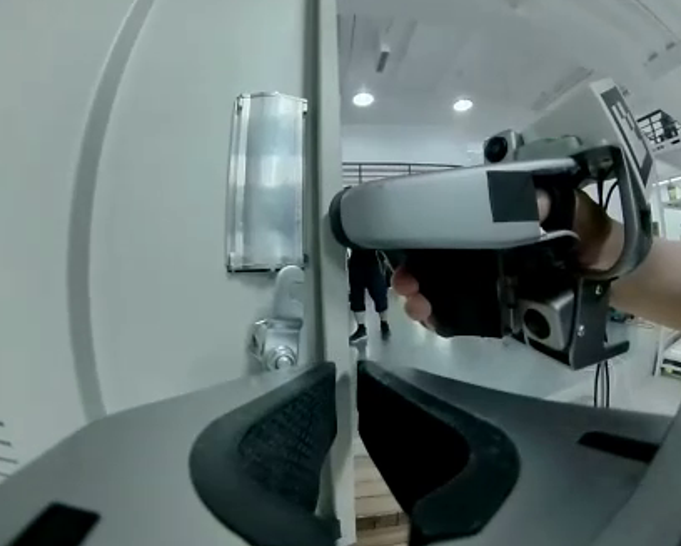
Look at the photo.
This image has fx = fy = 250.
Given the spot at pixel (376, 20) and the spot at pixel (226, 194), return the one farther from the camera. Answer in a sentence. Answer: Given the spot at pixel (376, 20) and the spot at pixel (226, 194), the farther one from the lens is the spot at pixel (376, 20).
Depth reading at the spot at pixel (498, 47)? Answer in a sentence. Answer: The spot at pixel (498, 47) lies at roughly 2666 mm from the camera.
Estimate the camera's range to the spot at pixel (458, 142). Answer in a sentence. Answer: From the viewpoint of this photo, the spot at pixel (458, 142) is 5560 mm away.
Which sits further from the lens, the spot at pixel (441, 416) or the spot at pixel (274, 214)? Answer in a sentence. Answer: Of the spot at pixel (274, 214) and the spot at pixel (441, 416), the one with the larger depth is the spot at pixel (274, 214).
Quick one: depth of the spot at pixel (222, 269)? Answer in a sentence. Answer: The spot at pixel (222, 269) has a depth from the camera of 129 mm.
